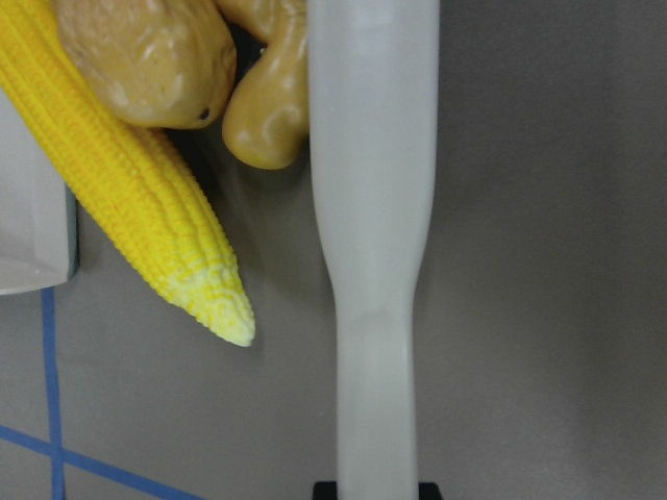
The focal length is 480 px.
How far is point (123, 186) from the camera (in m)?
0.197
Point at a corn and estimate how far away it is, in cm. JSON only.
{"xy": [123, 171], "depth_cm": 19.6}
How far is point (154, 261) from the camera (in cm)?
19.9
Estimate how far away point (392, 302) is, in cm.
12.2
